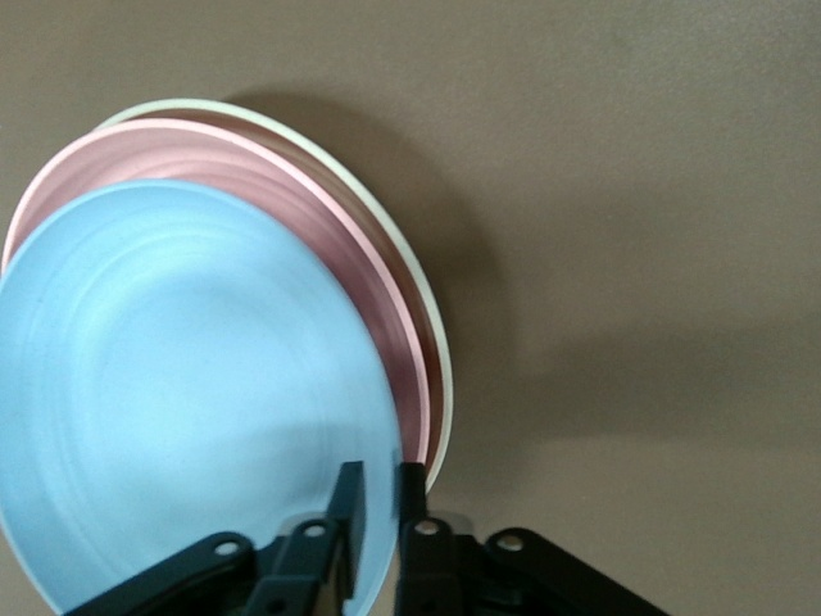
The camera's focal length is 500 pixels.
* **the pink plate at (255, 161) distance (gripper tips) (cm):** 11.9
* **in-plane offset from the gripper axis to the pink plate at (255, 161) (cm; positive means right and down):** [-4.3, -10.9]
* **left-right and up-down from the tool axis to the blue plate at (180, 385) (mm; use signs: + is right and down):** [-80, -27]
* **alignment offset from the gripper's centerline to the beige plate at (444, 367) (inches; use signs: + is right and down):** [0.9, -1.4]
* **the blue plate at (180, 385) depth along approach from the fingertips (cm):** 3.4
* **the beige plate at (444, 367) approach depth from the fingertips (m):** 0.026
